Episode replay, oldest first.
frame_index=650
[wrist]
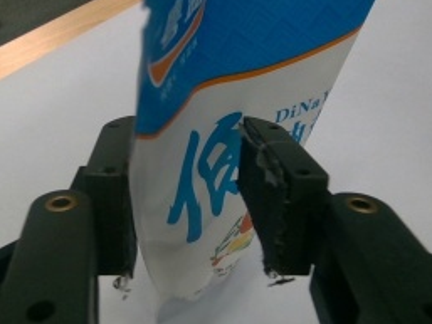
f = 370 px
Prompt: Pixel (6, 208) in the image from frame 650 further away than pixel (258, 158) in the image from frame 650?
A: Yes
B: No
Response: A

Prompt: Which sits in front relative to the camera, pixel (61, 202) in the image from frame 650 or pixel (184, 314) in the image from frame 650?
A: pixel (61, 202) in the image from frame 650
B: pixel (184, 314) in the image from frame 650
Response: A

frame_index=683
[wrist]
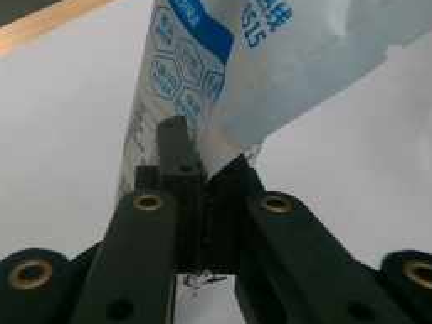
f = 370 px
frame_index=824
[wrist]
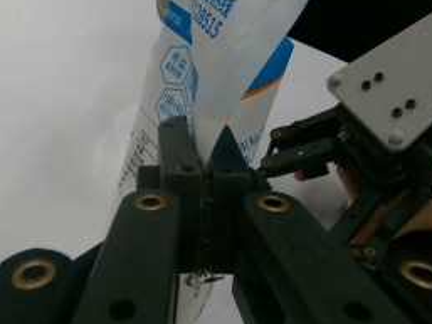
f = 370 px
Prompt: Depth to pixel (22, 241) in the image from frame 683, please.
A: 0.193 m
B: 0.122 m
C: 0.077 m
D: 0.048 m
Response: A

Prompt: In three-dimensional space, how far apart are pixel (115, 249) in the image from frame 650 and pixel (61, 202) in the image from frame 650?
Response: 0.017 m

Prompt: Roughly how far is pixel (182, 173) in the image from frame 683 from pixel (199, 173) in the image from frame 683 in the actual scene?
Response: 0.004 m

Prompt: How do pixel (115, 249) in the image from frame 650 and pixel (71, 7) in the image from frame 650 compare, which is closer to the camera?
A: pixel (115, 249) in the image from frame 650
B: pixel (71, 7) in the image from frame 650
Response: A

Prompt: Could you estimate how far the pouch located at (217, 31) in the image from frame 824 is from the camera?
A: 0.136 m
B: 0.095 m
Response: B

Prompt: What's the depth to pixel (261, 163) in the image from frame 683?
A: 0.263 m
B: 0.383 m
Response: A

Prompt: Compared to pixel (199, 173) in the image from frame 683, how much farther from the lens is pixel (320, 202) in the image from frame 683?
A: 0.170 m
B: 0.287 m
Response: A

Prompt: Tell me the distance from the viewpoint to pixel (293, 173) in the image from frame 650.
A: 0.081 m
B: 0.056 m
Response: A

